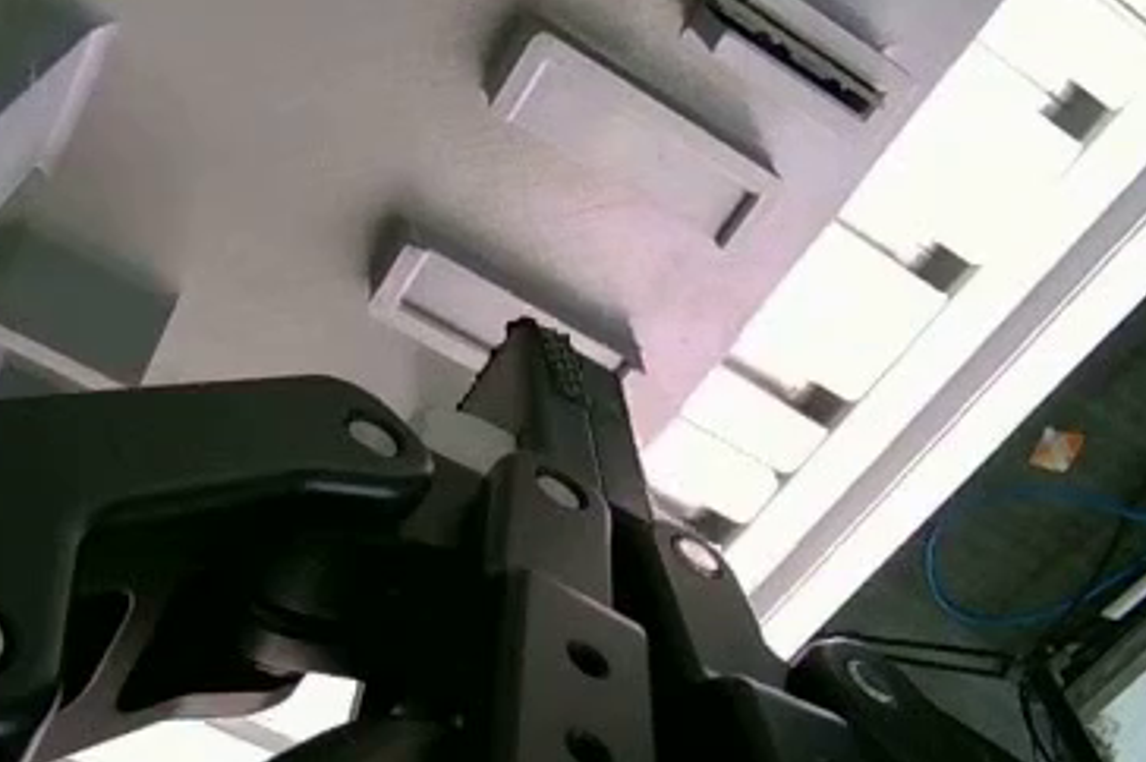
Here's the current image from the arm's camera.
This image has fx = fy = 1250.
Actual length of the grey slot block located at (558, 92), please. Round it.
Along its longest axis, the grey slot block located at (558, 92) measures 6 centimetres.
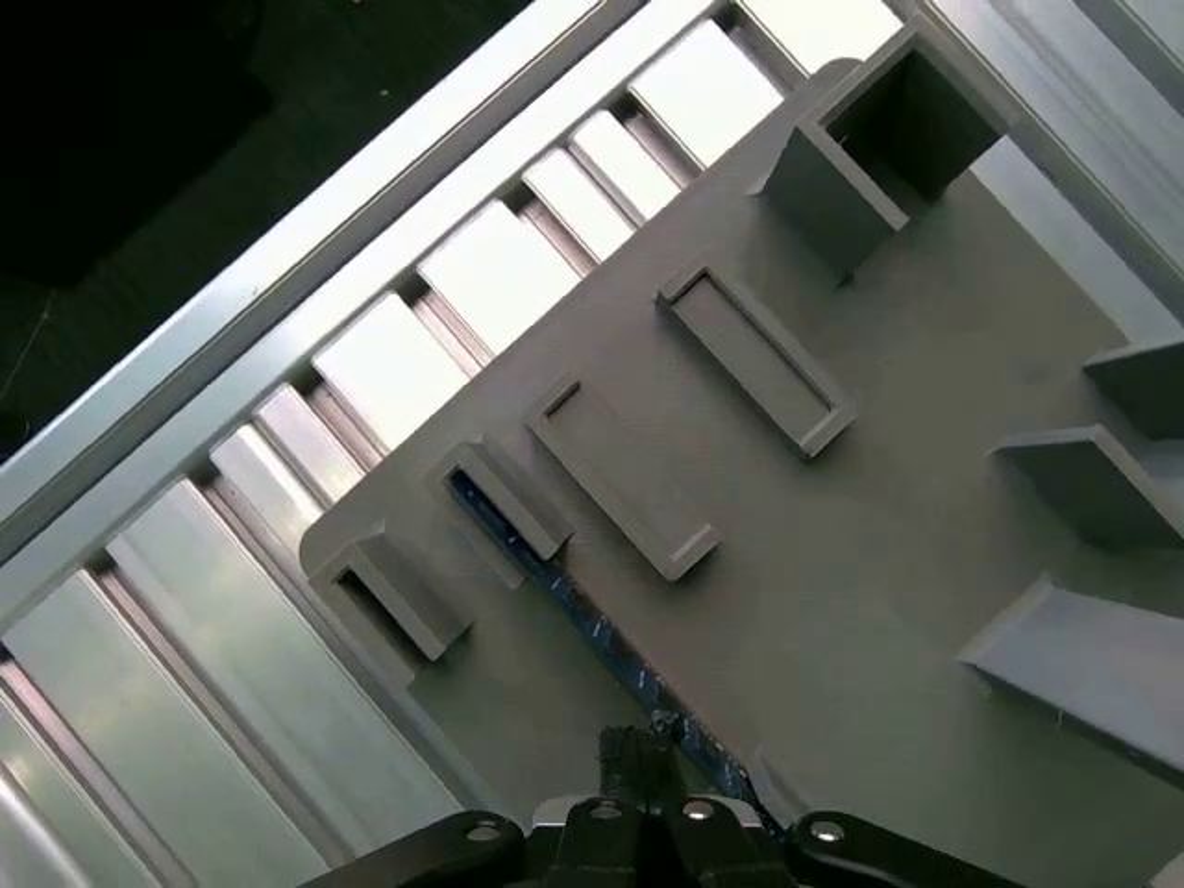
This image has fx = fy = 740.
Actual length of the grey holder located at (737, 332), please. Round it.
Along its longest axis, the grey holder located at (737, 332) measures 6 centimetres.
